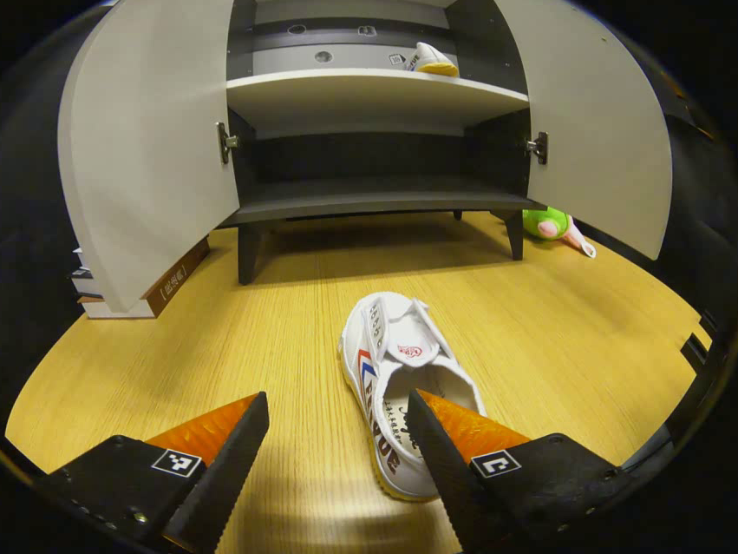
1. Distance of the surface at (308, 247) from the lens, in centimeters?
46.8
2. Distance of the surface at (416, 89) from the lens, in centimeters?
28.4
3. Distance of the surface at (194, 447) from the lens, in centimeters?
7.3
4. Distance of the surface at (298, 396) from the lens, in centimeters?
20.5
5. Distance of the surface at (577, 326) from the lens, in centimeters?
26.5
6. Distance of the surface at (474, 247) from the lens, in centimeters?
45.3
